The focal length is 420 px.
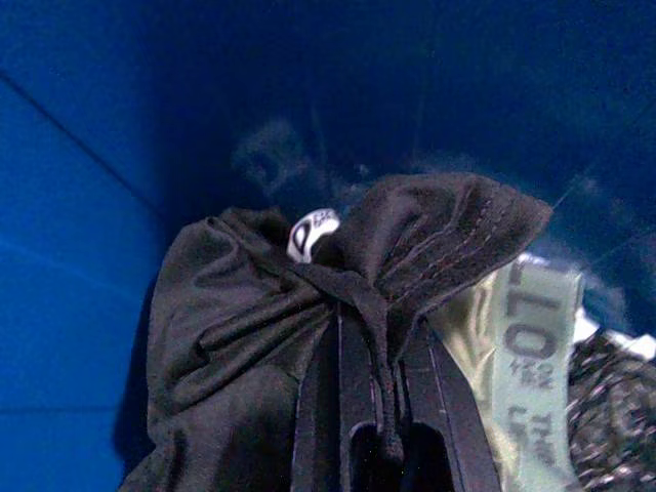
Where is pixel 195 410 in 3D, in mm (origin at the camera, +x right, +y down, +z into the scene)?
(-36, 46, 114)

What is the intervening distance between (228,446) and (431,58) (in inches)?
6.55

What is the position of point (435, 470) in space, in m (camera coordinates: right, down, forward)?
(0.018, 0.038, 0.069)

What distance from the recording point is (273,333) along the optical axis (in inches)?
4.61

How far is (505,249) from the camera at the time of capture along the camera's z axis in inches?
3.91

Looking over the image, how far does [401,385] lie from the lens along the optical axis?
0.248 feet

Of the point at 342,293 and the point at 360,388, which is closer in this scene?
the point at 360,388

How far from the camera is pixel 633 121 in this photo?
18.3 cm

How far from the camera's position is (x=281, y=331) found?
11.6 centimetres

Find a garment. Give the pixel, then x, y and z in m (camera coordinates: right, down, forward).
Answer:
(256, 339), at (-0.020, 0.028, 0.119)

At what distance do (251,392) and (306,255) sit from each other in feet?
0.200

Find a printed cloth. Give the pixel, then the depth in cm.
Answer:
(529, 359), 13.5 cm

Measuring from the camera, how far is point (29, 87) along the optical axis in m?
0.129

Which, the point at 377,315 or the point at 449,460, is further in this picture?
the point at 377,315

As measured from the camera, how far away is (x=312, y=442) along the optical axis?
68mm

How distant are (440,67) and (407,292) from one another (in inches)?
5.04

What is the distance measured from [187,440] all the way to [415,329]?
7.0cm

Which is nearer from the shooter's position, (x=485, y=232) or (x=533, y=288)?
(x=485, y=232)

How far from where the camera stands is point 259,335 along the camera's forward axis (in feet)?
0.391
